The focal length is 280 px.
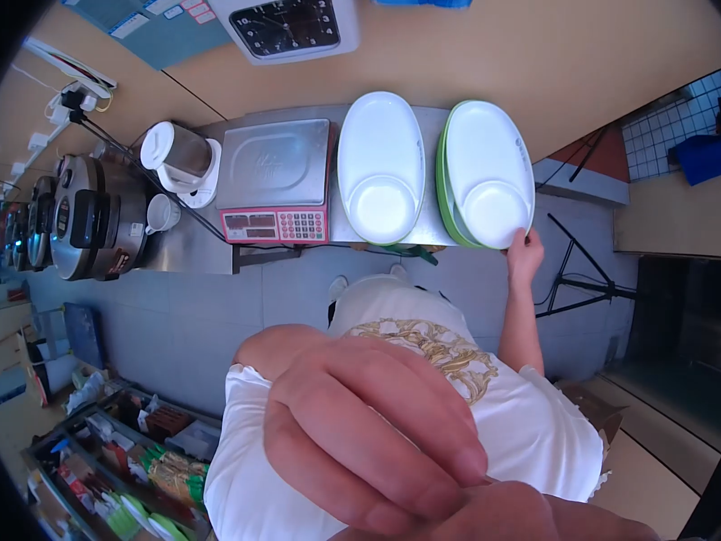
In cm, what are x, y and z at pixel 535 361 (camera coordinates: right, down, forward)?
(31.8, 16.8, 41.5)

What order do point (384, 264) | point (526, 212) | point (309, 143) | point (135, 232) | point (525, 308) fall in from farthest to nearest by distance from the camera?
point (384, 264), point (135, 232), point (309, 143), point (526, 212), point (525, 308)

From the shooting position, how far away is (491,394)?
0.23 metres

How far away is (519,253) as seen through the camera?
0.48 meters

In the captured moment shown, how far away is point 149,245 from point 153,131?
1.461ft

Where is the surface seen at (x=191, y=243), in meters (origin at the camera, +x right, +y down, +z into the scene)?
(-0.691, -0.109, 0.977)

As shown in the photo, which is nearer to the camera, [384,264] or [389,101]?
[389,101]

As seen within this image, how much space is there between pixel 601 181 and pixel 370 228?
5.533 ft

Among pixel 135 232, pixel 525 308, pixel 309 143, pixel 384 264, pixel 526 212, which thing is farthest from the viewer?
pixel 384 264

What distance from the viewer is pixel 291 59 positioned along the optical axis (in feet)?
1.03

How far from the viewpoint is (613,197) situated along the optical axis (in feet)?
4.11

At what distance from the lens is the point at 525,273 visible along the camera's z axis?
46.0 centimetres

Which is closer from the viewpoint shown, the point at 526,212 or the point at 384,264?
the point at 526,212

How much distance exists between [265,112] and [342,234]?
0.48 metres

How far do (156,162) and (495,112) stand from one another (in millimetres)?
846

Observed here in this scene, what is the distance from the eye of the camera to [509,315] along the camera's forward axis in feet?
1.56

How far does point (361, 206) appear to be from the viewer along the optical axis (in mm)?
605

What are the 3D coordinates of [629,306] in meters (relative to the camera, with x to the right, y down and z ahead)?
(2.146, 0.291, 1.409)

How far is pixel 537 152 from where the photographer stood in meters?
0.83

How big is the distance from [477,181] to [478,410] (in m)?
0.50

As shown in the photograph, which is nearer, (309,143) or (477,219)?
(477,219)

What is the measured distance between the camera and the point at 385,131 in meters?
0.58

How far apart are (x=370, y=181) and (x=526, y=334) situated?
0.46 metres
